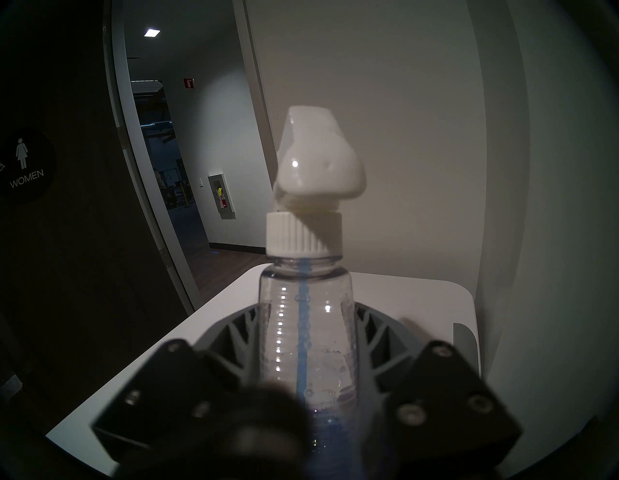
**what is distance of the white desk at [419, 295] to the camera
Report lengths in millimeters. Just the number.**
388

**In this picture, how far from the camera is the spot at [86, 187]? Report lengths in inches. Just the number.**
33.6

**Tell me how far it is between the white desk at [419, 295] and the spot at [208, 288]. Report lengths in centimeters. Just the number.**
247.6

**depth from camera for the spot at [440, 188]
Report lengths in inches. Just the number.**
15.9

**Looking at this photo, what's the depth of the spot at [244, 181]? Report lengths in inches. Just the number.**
108.4

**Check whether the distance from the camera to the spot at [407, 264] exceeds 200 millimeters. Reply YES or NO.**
YES.

